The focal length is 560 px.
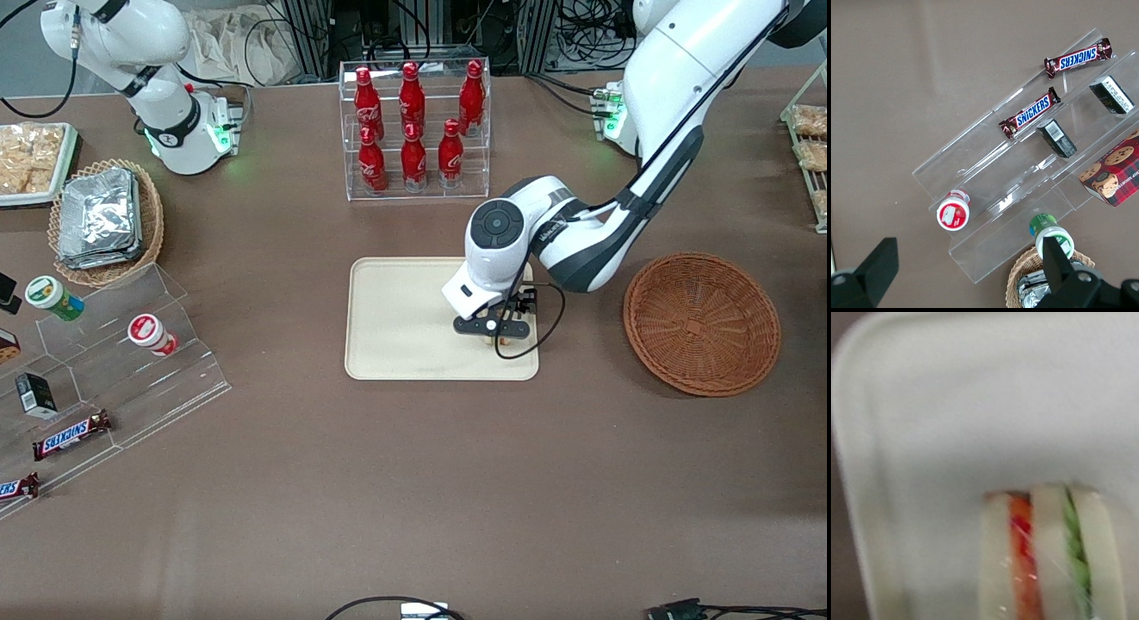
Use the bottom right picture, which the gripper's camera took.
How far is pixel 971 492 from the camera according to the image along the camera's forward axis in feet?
0.76

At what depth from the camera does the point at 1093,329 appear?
0.677 ft

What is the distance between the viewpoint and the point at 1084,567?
0.20 metres

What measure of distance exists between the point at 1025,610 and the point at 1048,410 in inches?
2.99

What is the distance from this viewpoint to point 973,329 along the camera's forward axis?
8.61 inches

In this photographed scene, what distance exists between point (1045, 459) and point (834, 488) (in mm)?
91

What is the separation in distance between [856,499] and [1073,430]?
3.59 inches

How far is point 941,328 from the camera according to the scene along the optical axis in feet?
0.73

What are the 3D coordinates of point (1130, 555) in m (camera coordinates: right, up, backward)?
(0.058, -0.036, -0.219)

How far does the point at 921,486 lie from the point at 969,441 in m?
0.03

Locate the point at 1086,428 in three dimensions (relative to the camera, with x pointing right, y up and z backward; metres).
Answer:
(0.039, 0.015, -0.214)

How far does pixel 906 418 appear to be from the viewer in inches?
9.14

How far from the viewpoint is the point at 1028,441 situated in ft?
0.72

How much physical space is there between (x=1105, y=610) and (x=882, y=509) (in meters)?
0.10

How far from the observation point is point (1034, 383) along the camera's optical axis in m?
0.22

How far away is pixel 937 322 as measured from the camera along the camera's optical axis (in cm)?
22.2

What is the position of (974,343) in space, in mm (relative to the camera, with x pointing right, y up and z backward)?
(-3, 47, -219)

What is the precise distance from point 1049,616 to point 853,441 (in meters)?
0.11
